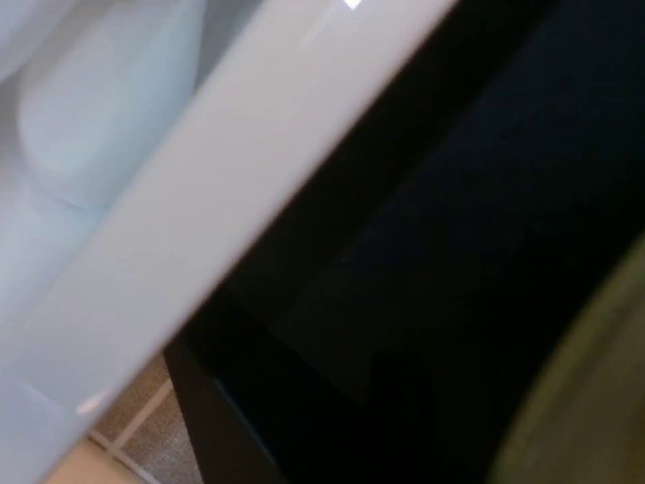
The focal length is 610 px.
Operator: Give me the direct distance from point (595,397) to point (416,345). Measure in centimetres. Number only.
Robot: 5.2
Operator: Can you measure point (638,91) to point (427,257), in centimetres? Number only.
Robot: 6.0
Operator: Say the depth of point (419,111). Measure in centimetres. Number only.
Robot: 14.4
